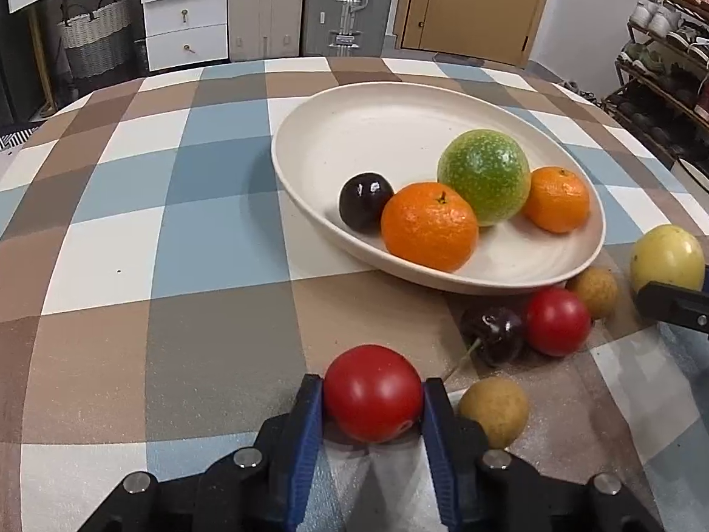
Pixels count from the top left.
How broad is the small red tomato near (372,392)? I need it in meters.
About 0.031 m.
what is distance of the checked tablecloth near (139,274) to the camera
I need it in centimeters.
About 15.6 cm.
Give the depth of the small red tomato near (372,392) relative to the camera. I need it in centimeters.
About 10.9 cm.
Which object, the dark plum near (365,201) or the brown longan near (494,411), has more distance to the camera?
The dark plum.
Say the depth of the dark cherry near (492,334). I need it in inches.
About 5.4 in.
